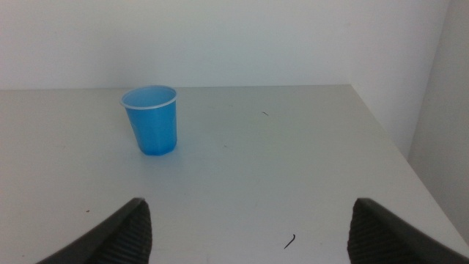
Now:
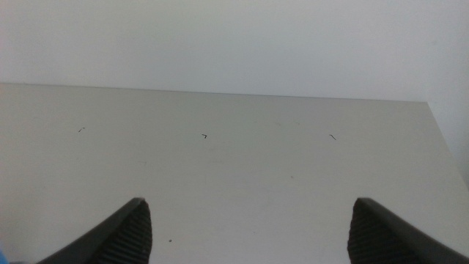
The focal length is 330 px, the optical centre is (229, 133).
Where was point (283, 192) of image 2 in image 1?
[213, 158]
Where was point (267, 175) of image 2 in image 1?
[197, 147]
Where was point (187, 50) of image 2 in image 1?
[114, 43]
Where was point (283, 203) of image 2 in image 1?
[214, 167]
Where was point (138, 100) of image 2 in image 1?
[62, 98]
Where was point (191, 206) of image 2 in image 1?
[114, 178]
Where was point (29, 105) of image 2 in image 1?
out of view
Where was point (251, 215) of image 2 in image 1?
[180, 180]
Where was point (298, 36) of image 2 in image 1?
[223, 24]
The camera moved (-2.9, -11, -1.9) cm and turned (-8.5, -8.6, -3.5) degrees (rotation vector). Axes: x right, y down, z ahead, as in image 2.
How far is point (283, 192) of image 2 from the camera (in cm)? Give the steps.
In image 1: (213, 158)
Lens distortion: small
With the camera's turn undone = (213, 158) rotated by (8.5, 8.6, 3.5) degrees = (263, 109)
Shift in y = 109 − 192 = -83 px
Pixels from centre = 109 − 133 = -24 px
Depth = (focal length × move down − pixels from centre × move ahead) / shift = (330 × (-11) − (-24) × (-1.9)) / (-83) = (-3630 − 45.6) / (-83) = -3675.6 / (-83) = 44.3 cm
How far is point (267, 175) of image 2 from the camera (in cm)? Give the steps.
In image 1: (197, 147)
Lens distortion: small
With the camera's turn undone = (197, 147) rotated by (8.5, 8.6, 3.5) degrees = (247, 97)
Shift in y = 97 − 175 = -78 px
Pixels from centre = 97 − 133 = -36 px
Depth = (focal length × move down − pixels from centre × move ahead) / shift = (330 × (-11) − (-36) × (-1.9)) / (-78) = (-3630 − 68.4) / (-78) = -3698.4 / (-78) = 47.4 cm
